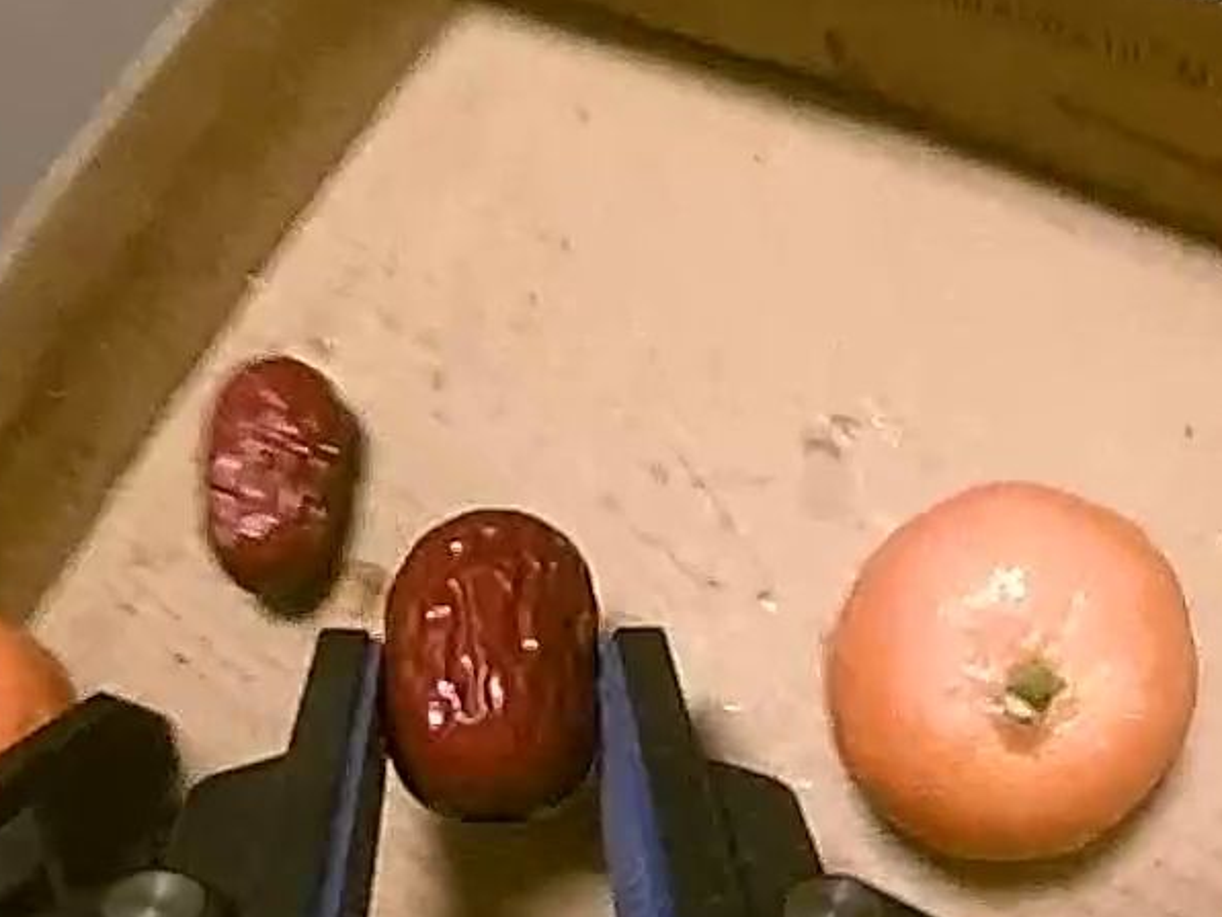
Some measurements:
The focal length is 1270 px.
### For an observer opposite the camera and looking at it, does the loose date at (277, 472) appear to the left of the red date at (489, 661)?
No

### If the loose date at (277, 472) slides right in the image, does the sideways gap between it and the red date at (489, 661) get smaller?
Yes

